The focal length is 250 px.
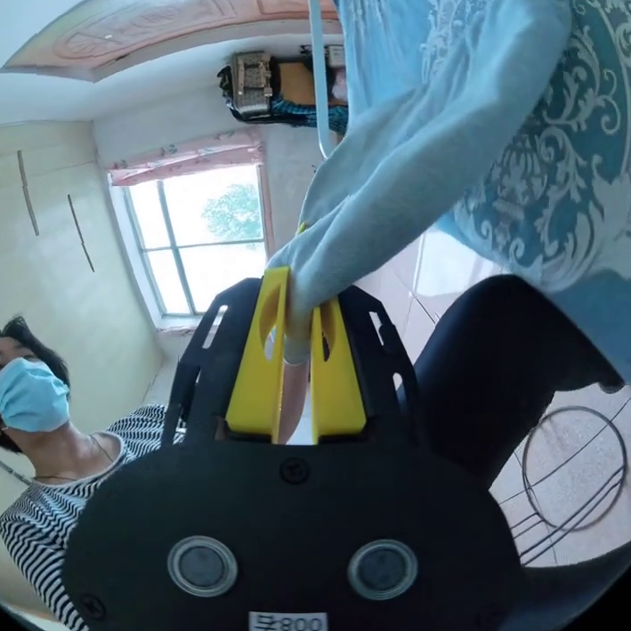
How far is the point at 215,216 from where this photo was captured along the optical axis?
13.034 feet

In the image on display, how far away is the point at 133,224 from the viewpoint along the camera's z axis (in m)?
3.861

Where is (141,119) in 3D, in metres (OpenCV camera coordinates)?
(-2.732, -2.993, 2.532)

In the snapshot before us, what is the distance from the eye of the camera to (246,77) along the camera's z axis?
5.951ft

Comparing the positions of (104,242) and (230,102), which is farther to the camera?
(104,242)

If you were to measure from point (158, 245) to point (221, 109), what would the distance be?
2869mm

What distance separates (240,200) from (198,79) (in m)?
2.076

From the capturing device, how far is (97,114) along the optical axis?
7.091 feet

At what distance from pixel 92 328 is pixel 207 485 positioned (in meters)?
4.920

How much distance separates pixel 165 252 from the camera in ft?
14.331

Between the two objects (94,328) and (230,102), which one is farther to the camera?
(94,328)

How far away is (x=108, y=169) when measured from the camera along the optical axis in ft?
9.354

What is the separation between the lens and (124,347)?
407.9 cm

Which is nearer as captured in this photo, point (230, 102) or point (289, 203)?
point (230, 102)

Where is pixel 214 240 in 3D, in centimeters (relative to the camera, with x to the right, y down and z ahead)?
(-189.5, -136.1, 428.0)

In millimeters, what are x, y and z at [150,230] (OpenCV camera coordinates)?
(-3213, -1581, 4028)

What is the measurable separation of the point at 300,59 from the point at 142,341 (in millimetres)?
5785

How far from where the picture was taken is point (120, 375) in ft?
12.952

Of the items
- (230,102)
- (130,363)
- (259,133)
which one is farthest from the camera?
(130,363)

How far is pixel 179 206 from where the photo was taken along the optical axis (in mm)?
3769

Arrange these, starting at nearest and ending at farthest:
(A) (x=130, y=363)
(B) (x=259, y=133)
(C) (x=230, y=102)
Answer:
1. (C) (x=230, y=102)
2. (B) (x=259, y=133)
3. (A) (x=130, y=363)

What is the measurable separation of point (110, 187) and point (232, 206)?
2329 mm

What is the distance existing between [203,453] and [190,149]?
14.048 feet
